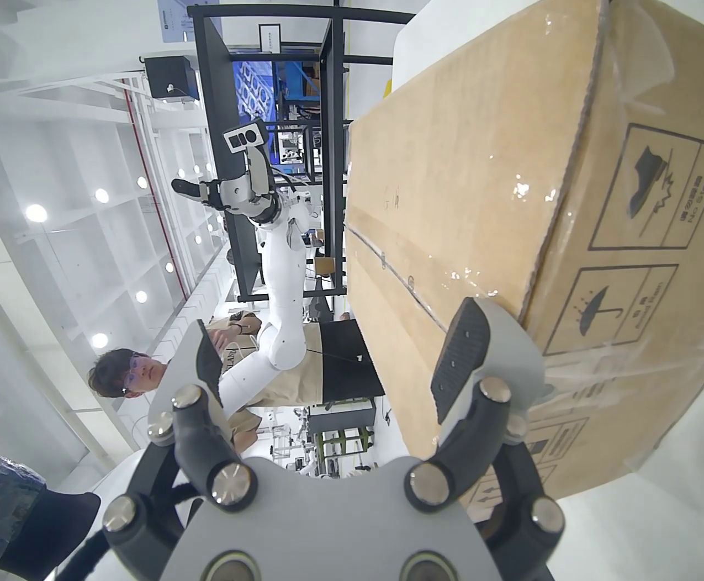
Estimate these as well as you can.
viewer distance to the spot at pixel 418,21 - 17 inches
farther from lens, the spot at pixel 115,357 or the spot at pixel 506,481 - the spot at pixel 115,357
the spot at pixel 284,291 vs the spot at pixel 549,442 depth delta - 19 inches
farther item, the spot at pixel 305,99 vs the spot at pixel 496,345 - the spot at pixel 305,99
